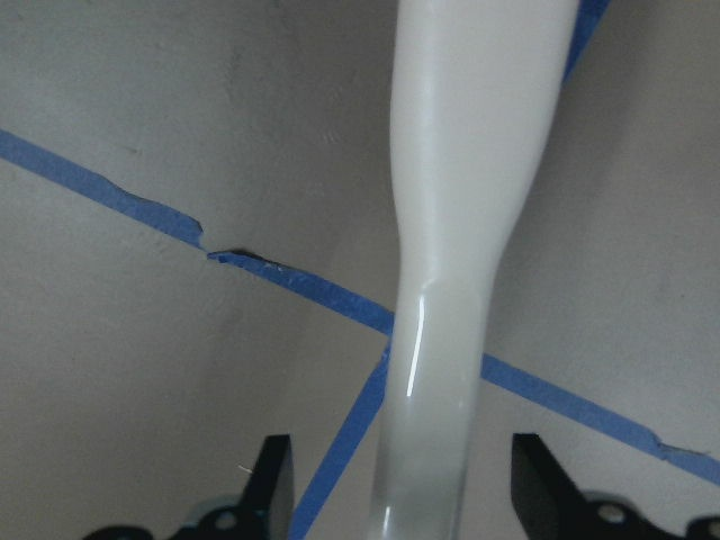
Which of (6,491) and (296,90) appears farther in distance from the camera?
(6,491)

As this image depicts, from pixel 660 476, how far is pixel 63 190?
254 millimetres

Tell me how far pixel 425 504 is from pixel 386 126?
11.6 centimetres

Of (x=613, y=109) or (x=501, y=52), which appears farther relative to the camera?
(x=613, y=109)

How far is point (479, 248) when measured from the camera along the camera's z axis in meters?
0.127

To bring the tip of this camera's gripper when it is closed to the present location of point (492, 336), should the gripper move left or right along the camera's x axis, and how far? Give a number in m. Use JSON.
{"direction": "right", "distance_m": 0.036}

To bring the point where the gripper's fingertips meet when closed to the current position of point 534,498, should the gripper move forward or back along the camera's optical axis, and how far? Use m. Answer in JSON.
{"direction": "back", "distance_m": 0.044}

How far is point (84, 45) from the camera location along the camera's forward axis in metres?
0.170

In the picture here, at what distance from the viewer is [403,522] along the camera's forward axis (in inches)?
5.76

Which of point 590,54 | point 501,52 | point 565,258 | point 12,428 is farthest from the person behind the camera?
point 12,428

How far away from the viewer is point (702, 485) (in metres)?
0.208

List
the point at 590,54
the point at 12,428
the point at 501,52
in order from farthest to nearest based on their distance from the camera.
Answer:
the point at 12,428, the point at 590,54, the point at 501,52

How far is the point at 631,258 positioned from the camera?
17.9cm

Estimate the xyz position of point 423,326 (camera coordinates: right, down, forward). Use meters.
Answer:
(0.014, 0.015, 0.131)

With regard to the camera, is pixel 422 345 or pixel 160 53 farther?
pixel 160 53

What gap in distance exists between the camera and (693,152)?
166 millimetres

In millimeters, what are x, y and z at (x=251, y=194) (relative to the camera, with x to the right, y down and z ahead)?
(-40, -25, 182)

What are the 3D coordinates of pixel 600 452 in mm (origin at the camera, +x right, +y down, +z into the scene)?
(93, 74, 206)

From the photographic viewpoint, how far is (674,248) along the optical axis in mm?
177

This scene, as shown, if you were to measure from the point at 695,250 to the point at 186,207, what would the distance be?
177 mm

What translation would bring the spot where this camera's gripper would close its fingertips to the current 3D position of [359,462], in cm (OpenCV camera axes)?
(-1.4, 2.2, 5.8)

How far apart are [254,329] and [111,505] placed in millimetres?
118

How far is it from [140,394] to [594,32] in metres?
0.212

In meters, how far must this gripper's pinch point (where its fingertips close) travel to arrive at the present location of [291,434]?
0.070

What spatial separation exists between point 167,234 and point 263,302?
0.140 ft

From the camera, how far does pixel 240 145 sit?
0.580 ft

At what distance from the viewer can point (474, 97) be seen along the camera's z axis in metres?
0.117
